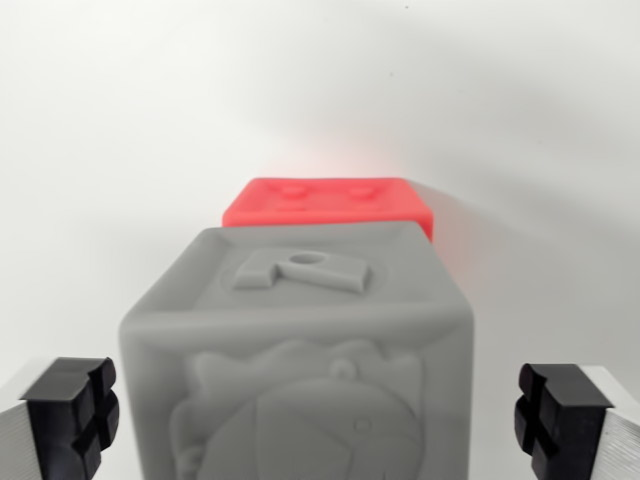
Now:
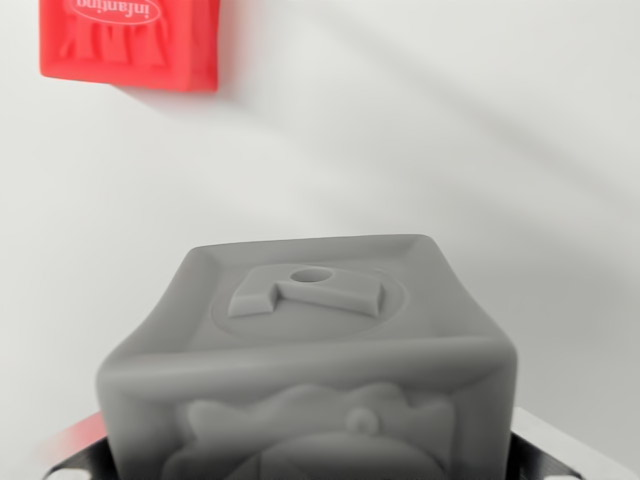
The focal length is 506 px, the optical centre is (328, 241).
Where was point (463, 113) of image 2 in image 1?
out of view
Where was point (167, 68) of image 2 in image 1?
hidden
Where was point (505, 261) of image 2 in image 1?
out of view
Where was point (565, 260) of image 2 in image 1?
out of view
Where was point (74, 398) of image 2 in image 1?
out of view
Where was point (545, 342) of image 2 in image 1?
out of view
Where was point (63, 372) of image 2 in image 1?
out of view
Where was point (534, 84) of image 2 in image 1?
out of view
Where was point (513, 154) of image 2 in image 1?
out of view
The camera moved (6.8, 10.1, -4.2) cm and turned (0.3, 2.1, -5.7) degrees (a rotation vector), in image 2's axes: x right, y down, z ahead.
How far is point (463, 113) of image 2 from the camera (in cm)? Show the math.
Match in image 1: out of view, so can't triangulate
Depth ≈ 23.9 cm
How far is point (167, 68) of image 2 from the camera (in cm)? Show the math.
Match in image 1: hidden, so can't triangulate
Depth ≈ 18.4 cm
